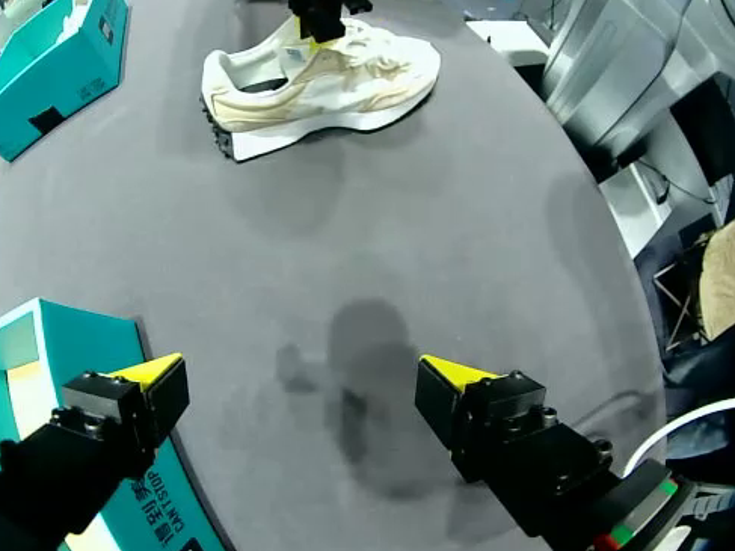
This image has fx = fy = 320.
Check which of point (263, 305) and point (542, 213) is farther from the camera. Point (542, 213)
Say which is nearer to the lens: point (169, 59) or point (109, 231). Point (109, 231)
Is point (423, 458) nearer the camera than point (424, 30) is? Yes
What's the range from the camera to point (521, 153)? 36.2 cm
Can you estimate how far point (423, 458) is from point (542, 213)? 30.3 cm
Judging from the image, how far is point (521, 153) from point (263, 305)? 36.2 cm
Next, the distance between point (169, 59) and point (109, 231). 30.7 cm
